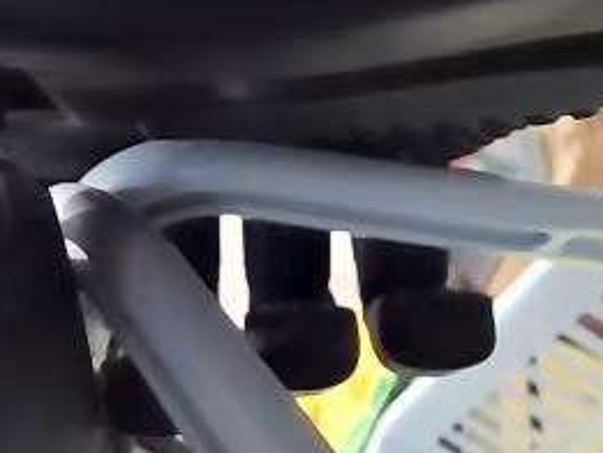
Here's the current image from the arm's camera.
Along the camera's viewing axis, point [435, 352] is 0.131 metres out.
Point [555, 315] lies at roughly 0.284 metres from the camera.
The distance from point [555, 315] to point [21, 105] is 0.255 metres.
For point [421, 449] versus point [472, 86], the deeper object is point [421, 449].
The camera's distance to point [21, 105] comes out to 0.062 metres.
In this image, the depth of point [58, 61] is roughly 0.053 metres.
Looking through the camera, point [532, 26] is about 0.061 metres away.
